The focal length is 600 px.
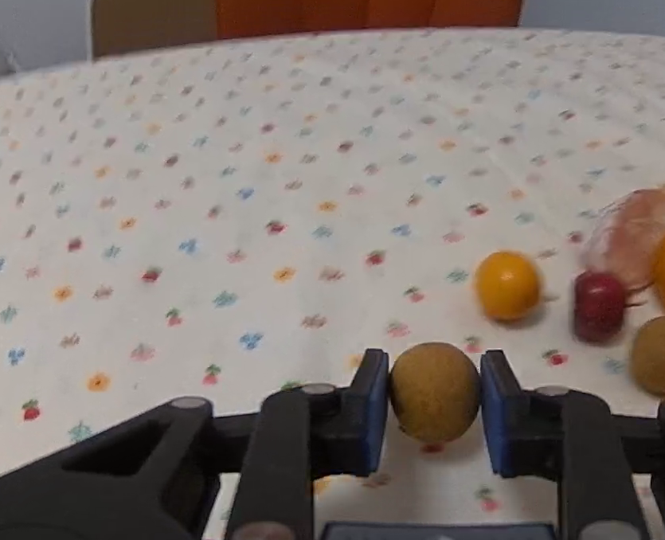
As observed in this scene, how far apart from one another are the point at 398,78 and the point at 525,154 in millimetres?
113

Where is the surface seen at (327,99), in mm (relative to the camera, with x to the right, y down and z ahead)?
(-4, -99, 338)

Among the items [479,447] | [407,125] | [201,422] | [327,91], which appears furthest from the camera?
[327,91]

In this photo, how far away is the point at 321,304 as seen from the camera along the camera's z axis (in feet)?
0.69

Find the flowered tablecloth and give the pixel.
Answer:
(167, 210)

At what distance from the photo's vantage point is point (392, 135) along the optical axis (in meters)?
0.30

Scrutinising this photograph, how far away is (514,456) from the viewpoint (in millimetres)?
102

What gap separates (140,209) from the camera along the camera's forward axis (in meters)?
0.26

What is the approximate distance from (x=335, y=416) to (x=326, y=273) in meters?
0.12

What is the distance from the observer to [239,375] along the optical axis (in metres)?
0.19

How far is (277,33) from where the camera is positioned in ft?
2.75

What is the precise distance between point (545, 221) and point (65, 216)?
0.22 metres

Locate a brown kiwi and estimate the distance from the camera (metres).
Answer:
(434, 413), 0.137 metres

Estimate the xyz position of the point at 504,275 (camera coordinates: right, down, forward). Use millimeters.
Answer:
(58, 2, 196)

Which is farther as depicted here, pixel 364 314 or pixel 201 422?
pixel 364 314

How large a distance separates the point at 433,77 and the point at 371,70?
1.62 inches

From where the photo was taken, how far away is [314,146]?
296 millimetres

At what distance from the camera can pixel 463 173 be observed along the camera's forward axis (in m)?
0.28
